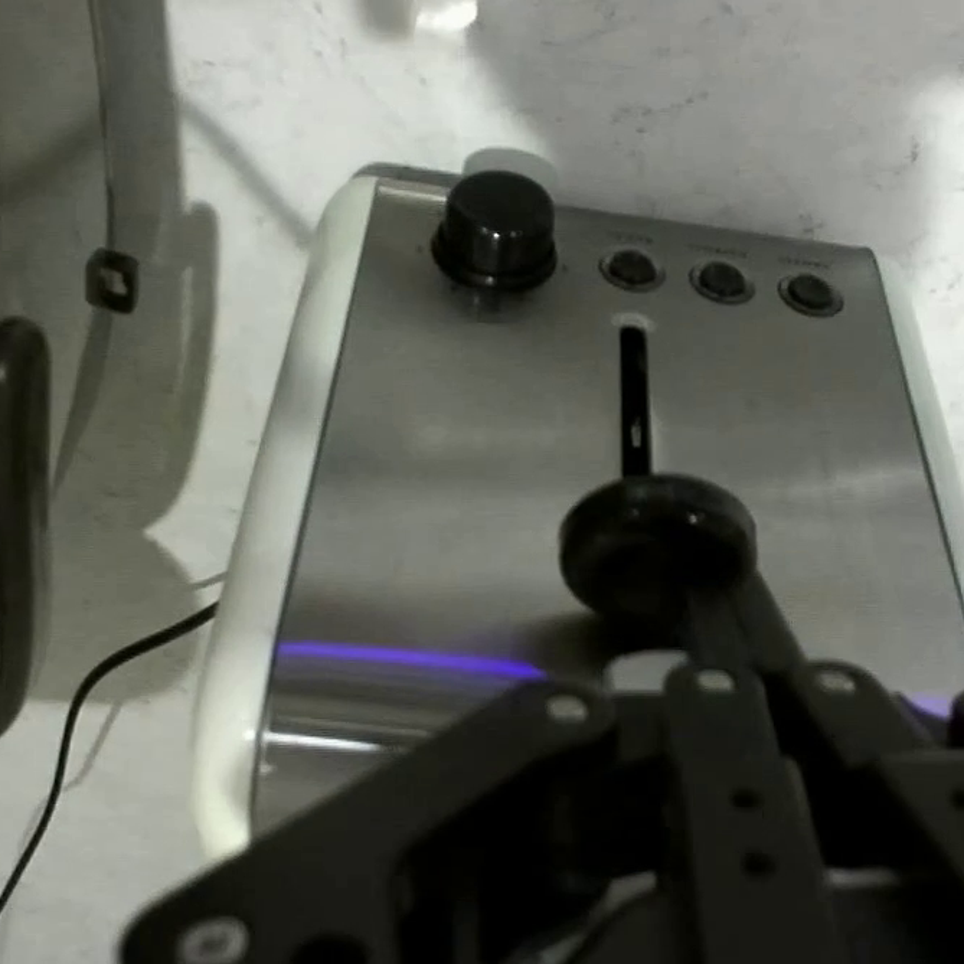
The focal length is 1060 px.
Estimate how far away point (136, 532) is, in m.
0.432
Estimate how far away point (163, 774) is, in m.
0.617
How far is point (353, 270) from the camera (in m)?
0.243
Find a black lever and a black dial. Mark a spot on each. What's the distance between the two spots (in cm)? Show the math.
Black lever: at (652, 541), depth ~ 16.6 cm
Black dial: at (496, 232), depth ~ 23.6 cm
Offset in the image plane ~ 7.2 cm
Depth offset = 23.6 - 16.6 = 7.0 cm
Total distance = sqrt(offset in the image plane**2 + depth offset**2) = sqrt(7.2**2 + 7.0**2) = 10.0 cm
